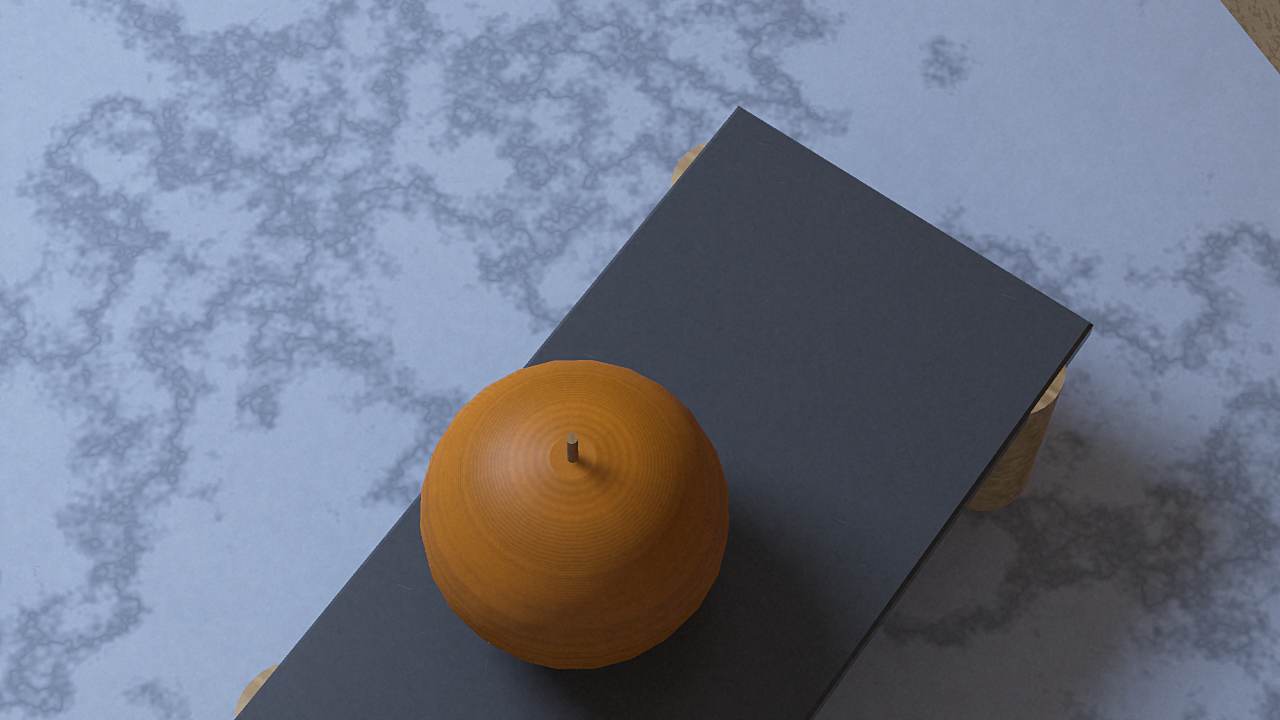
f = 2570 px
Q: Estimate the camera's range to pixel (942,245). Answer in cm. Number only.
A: 64.8
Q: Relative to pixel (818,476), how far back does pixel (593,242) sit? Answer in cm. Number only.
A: 9.8
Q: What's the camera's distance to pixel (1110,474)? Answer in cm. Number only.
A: 69.0
